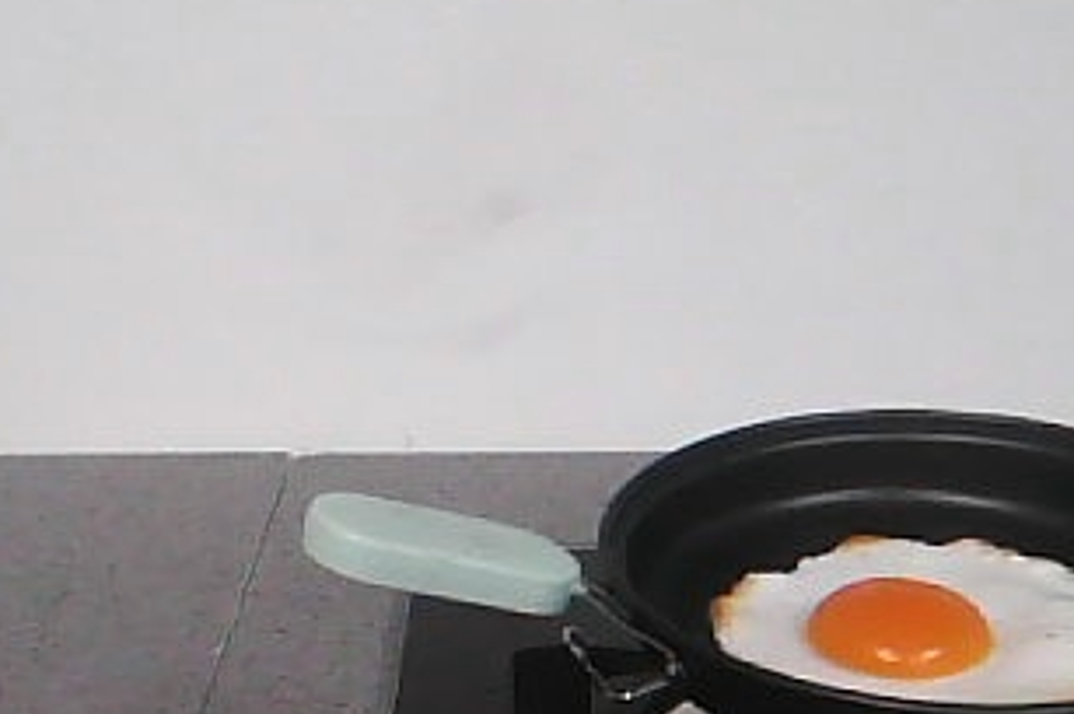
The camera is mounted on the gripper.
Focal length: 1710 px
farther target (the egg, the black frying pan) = black frying pan
